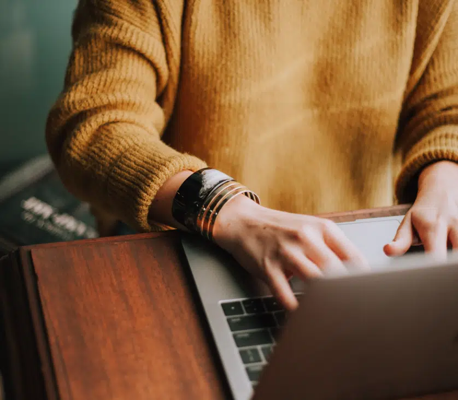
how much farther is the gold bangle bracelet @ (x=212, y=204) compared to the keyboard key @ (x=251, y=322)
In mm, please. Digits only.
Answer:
100
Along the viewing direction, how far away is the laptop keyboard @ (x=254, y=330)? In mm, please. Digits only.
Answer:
622
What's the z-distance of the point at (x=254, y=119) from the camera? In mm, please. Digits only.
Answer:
976
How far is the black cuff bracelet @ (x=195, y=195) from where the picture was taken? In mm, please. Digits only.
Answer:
740
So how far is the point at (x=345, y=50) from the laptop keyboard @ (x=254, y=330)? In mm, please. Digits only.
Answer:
492
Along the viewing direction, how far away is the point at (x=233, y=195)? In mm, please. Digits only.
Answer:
743
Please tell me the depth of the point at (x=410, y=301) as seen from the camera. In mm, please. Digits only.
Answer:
518
